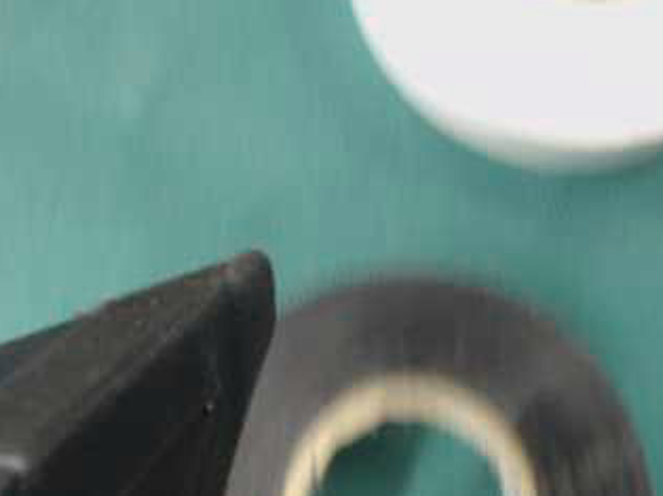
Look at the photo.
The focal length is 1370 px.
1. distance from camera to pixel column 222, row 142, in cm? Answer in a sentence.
The camera sees pixel column 222, row 142 at a depth of 22.6 cm.
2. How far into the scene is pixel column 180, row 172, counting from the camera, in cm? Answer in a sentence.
Relative to the camera, pixel column 180, row 172 sits at a depth of 22.5 cm.
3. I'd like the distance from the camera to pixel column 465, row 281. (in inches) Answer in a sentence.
Pixel column 465, row 281 sits 8.0 in from the camera.
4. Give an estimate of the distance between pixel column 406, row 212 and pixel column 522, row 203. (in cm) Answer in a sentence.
Measured in 3D, the distance from pixel column 406, row 212 to pixel column 522, row 203 is 1.9 cm.
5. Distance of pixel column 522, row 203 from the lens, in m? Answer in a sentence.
The camera sees pixel column 522, row 203 at a depth of 0.224 m.
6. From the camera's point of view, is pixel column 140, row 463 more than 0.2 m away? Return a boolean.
false
